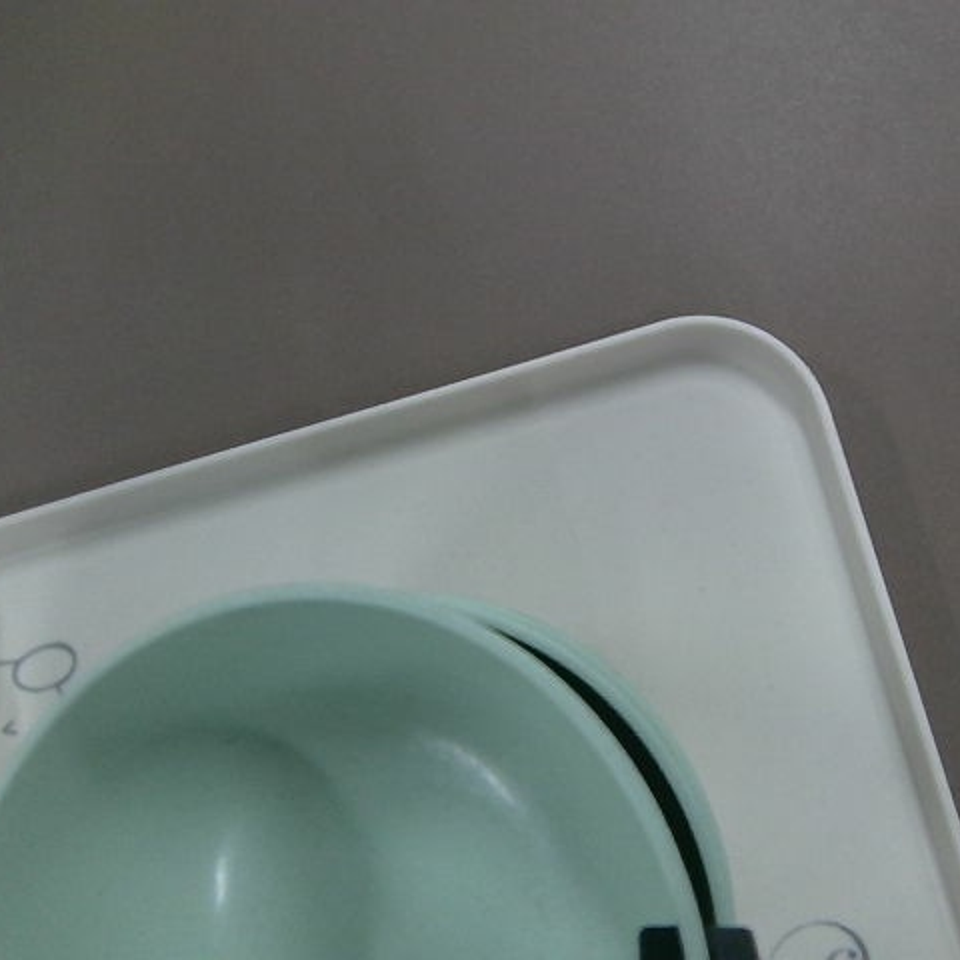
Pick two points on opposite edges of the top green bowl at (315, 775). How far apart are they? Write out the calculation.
Physical span ≈ 13.1 cm
Opposite edges: (13, 774), (637, 774)
Span in pixels = 637 - 13 = 624 px
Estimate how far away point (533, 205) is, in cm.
26.2
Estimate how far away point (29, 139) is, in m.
0.280
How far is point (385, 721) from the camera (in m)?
0.214
